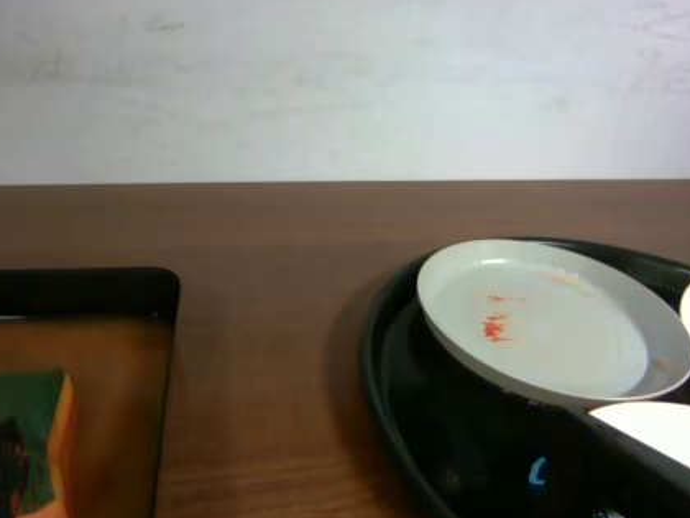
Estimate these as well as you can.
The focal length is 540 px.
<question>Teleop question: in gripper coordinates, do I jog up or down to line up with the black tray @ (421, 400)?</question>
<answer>down</answer>
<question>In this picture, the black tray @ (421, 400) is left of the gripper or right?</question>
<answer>right</answer>
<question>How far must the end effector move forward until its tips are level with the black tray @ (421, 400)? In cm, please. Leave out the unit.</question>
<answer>18.7</answer>
